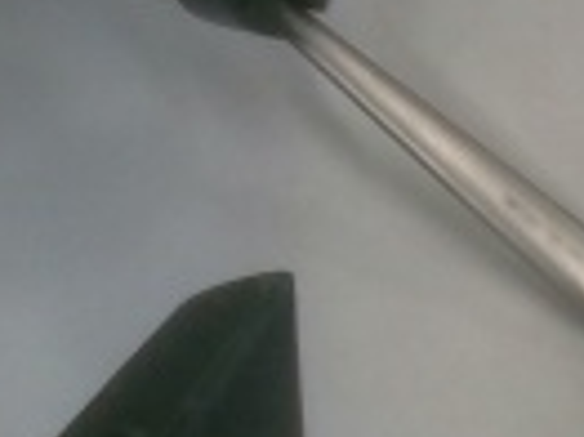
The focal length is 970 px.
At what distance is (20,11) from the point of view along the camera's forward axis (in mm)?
261

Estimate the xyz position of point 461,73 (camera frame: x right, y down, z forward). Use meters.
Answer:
(0.037, -0.031, 0.210)

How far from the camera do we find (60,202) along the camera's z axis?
230 mm

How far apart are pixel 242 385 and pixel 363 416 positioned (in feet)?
0.338

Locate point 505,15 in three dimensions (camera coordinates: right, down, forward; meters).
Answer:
(0.047, -0.045, 0.212)

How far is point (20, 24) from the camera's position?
0.848ft

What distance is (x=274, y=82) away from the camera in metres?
0.225

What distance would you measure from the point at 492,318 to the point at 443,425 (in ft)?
0.074

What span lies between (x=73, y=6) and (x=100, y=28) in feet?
0.036

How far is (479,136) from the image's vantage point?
0.660ft

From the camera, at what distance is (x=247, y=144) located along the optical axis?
22.0 cm

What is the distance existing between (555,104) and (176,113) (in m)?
0.086

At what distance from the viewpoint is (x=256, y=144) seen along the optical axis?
8.62 inches

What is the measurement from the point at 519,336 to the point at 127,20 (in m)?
0.126

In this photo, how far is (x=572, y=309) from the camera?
0.178 meters

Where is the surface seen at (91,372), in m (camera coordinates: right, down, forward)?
(-0.039, 0.031, 0.208)

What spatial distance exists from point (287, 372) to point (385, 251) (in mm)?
103

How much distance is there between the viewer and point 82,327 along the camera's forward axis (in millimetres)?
213
